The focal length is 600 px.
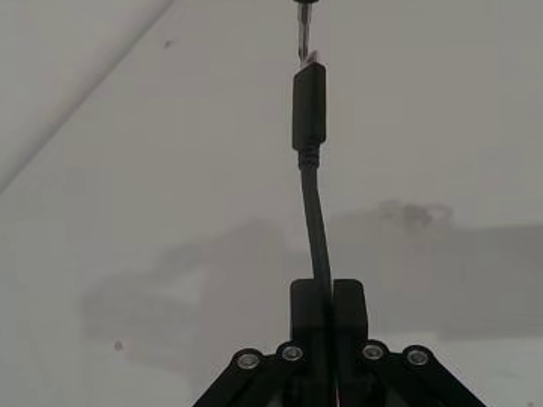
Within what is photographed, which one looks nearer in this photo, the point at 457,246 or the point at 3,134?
the point at 457,246

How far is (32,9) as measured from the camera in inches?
18.63

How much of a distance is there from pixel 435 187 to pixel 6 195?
0.316 meters

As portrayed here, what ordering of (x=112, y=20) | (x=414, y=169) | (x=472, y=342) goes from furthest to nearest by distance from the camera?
(x=112, y=20)
(x=414, y=169)
(x=472, y=342)

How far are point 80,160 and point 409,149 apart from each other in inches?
9.81

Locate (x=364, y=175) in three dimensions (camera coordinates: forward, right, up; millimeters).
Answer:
(376, 59, 18)

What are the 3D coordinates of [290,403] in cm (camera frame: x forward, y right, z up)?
(14.0, 0.5, -4.8)

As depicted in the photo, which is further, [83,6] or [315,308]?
[83,6]

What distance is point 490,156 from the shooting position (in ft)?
1.176

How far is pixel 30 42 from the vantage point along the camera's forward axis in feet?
1.568

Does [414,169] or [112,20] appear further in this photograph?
[112,20]

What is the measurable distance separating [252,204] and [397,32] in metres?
0.189

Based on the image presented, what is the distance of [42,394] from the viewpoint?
338mm

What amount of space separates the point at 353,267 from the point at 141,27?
359mm

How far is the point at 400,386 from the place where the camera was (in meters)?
0.138

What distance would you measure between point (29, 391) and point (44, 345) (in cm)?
2.9

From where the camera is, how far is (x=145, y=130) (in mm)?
468

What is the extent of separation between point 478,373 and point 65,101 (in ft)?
1.325

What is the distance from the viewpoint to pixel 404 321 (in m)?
0.304

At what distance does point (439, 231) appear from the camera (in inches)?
13.15

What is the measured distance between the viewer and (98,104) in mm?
505

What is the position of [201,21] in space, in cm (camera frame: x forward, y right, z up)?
(54.9, -6.3, 16.5)

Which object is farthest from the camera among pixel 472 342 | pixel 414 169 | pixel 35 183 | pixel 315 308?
pixel 35 183
